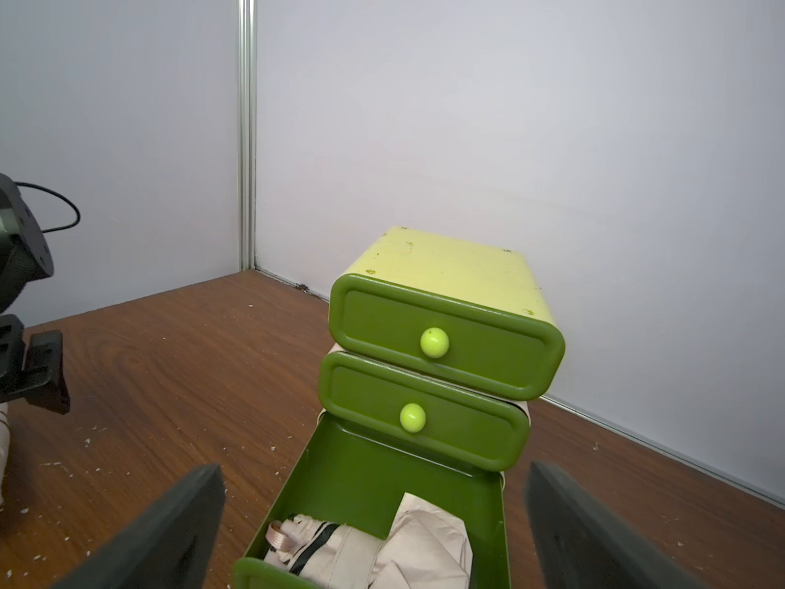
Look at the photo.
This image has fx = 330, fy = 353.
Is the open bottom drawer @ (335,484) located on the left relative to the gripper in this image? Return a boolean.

True

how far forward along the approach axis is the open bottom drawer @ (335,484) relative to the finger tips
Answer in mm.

177 millimeters

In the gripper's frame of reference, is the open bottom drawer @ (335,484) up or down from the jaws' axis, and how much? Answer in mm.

Down by 250 millimeters

